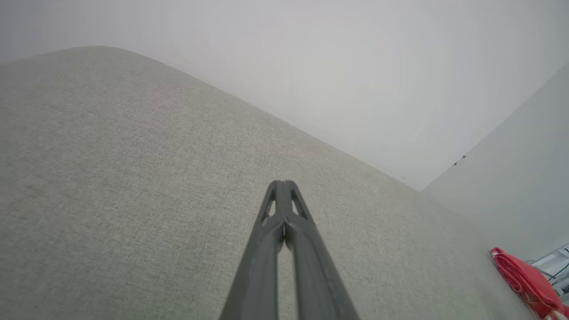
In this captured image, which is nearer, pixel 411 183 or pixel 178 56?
pixel 178 56

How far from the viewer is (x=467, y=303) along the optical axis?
0.30 m

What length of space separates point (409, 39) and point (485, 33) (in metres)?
0.19

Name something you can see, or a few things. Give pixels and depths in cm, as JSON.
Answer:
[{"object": "red garment", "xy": [524, 284], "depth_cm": 39.2}]

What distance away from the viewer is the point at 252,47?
22.92 inches

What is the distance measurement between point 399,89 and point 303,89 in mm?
285

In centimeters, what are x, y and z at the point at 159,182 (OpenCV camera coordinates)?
(-12.3, 3.1, 21.2)

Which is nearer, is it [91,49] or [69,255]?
[69,255]

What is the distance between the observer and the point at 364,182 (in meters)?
0.42

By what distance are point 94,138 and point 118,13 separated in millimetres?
516

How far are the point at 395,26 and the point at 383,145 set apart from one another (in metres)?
0.36

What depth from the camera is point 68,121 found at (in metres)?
0.22

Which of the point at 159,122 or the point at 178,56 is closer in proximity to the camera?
the point at 159,122

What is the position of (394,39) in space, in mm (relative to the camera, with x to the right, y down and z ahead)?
(287, -294, 567)

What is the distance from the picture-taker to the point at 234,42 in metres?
0.58

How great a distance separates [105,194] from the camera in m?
0.18

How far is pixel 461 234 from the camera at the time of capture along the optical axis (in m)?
0.47

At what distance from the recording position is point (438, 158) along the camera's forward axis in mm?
781
